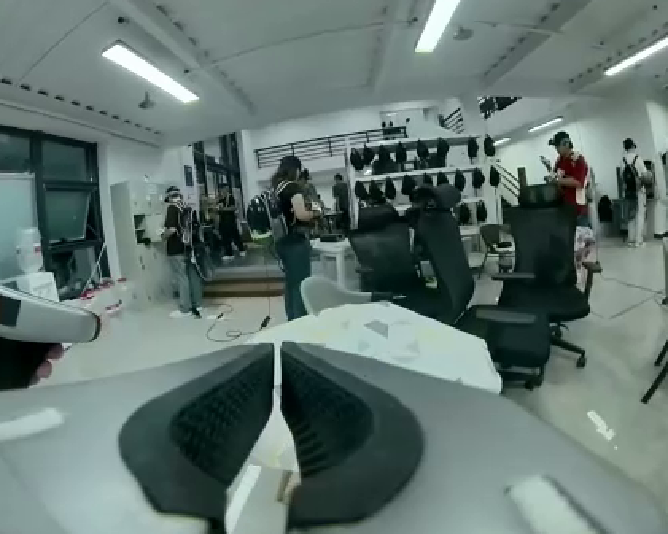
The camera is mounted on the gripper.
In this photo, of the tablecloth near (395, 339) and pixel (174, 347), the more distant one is pixel (174, 347).
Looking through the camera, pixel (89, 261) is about 248 centimeters away.
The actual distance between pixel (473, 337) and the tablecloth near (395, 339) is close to 22 centimeters.
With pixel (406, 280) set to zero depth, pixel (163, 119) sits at 73 centimeters.
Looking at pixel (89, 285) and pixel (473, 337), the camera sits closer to pixel (473, 337).
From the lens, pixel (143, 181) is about 254 centimeters away.
